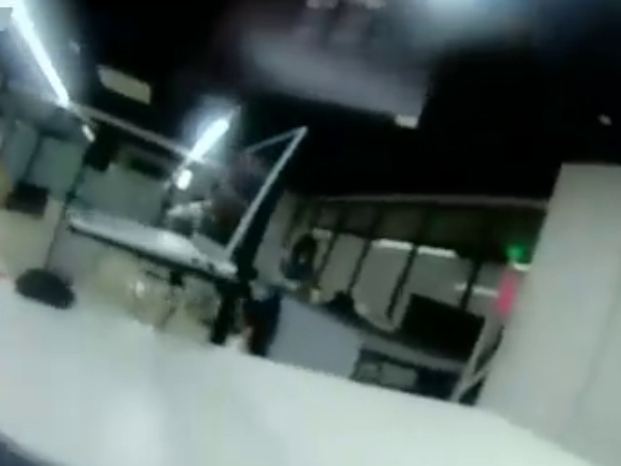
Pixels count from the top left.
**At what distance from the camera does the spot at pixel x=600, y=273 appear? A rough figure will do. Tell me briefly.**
It's roughly 7 ft from the lens.

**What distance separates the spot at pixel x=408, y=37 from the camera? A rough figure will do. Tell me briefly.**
Somewhere near 2 ft.

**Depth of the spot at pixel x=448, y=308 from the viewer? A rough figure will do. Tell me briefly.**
11 ft, roughly.

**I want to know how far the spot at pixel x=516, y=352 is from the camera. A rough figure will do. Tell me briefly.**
Somewhere near 8 ft.

